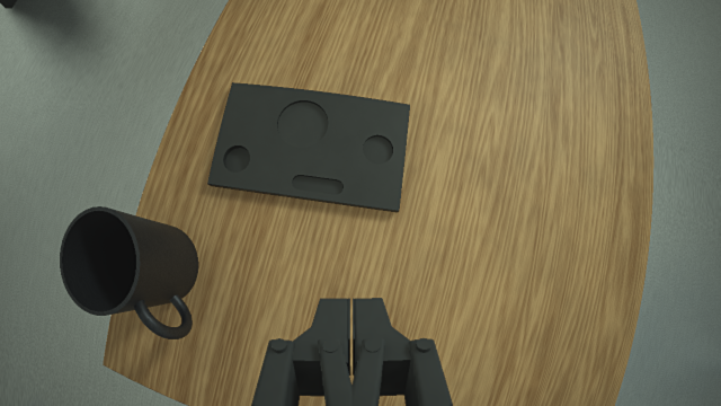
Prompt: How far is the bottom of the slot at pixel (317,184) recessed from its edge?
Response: 5 millimeters

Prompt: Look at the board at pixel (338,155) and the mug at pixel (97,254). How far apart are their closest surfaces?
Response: 52 millimeters

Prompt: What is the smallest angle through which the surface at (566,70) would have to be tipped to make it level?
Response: 0 degrees

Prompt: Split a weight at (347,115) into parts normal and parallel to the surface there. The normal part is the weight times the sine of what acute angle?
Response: 90 degrees

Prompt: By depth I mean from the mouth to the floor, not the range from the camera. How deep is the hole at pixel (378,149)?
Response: 5 millimeters

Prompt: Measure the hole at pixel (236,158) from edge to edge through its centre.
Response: 27 millimeters

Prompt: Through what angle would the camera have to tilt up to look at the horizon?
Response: 80 degrees

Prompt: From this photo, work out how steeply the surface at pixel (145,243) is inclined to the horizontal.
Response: 90 degrees

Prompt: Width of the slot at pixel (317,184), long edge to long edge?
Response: 14 millimeters

